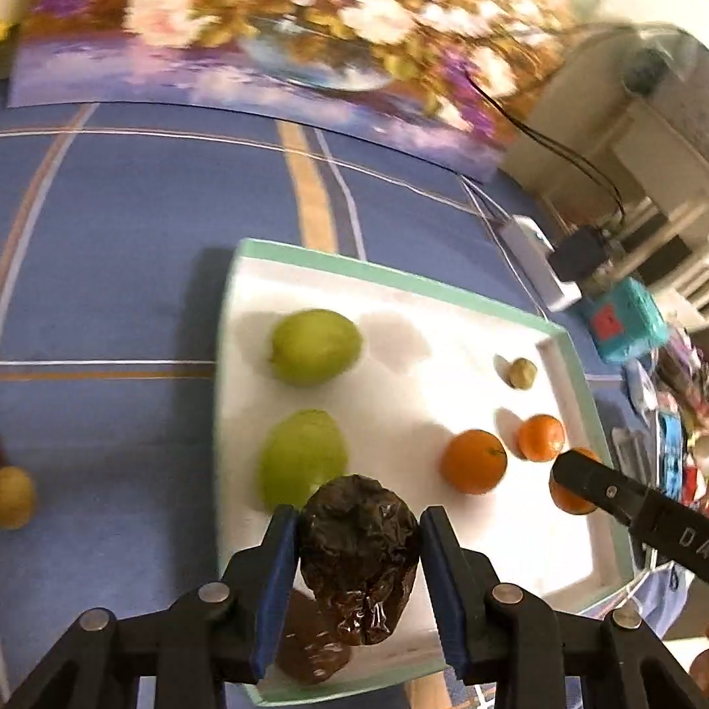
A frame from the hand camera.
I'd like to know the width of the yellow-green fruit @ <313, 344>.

~1.8 inches

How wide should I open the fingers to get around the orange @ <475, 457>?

~1.4 inches

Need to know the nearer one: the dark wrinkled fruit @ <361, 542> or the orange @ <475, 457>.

the dark wrinkled fruit

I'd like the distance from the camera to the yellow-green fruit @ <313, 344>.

~7.5 inches

